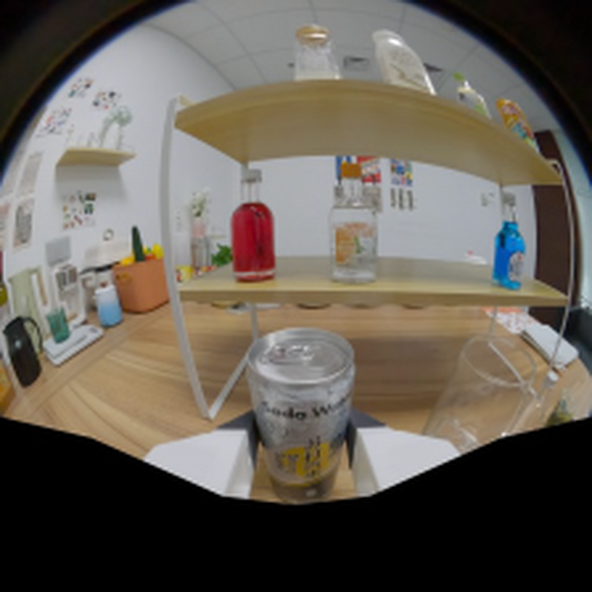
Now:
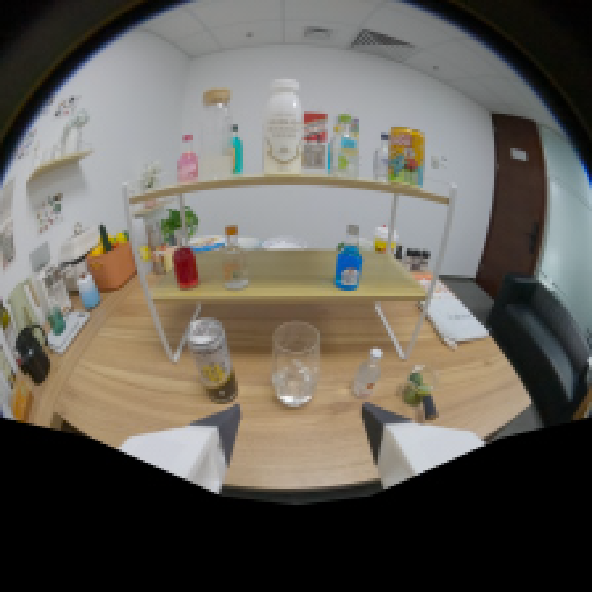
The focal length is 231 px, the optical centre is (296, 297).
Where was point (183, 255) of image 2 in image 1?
[254, 213]
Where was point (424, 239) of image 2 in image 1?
hidden
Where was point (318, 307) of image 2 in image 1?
[426, 346]
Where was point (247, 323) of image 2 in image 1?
hidden
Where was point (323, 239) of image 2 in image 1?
hidden
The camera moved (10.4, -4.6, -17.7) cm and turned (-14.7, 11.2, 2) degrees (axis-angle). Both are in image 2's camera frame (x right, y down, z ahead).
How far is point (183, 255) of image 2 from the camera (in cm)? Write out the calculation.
Match in image 1: (254, 213)
Lens distortion: too large to triangulate
Estimated depth ≈ 32.3 cm
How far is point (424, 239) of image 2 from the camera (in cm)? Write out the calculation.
Match in image 1: hidden, so can't triangulate
Estimated depth ≈ 218.1 cm
